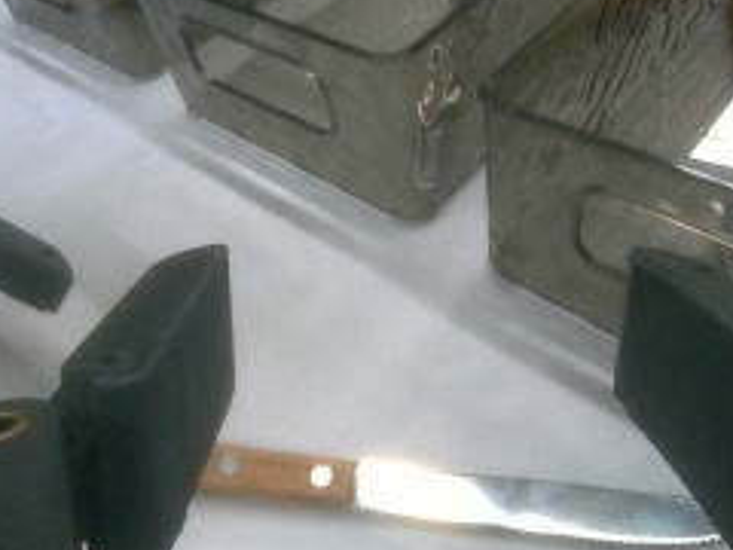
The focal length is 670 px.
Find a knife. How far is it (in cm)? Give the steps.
Location: (374, 484)
Opposite edges: (458, 523), (464, 474)
Apparent size = sqrt((464 - 458)^2 + (523 - 474)^2) = 49 px
True size: about 1.3 cm
Distance = focal length * true size / apparent size = 670 * 1.3 / 49 = 17.8 cm
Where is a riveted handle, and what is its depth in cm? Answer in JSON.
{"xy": [245, 472], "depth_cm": 19.1}
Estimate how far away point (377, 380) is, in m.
0.215
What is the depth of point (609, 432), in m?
0.193
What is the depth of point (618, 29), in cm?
23.7
